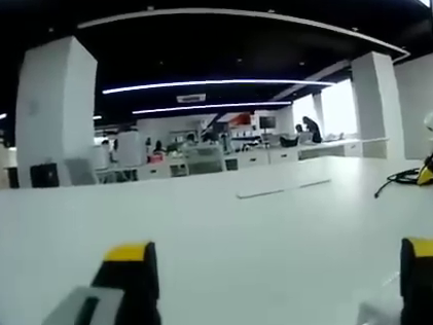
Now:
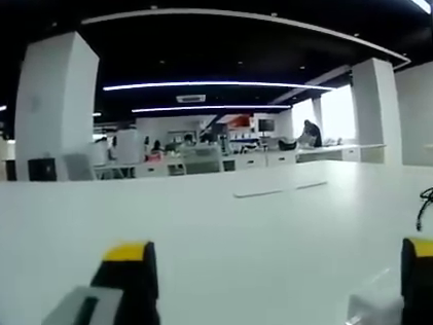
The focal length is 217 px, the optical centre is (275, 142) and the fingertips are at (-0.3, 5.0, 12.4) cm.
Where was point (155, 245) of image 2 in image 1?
[156, 245]
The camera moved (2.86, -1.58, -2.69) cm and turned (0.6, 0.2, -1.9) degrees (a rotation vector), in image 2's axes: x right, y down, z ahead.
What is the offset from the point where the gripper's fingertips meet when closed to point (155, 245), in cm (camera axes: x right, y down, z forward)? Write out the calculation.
Match in image 1: (156, 245)
Lens distortion: too large to triangulate
Estimated depth ~ 26.3 cm
Right of the camera ~ -18.0 cm
Down from the camera ~ 15.4 cm
From the fingertips = (right, down, depth) - fingertips = (-18.0, 15.4, 26.3) - (-0.3, 5.0, 12.4) = (-17.7, 10.4, 13.9) cm
Would closing now pinch that exact spot? no
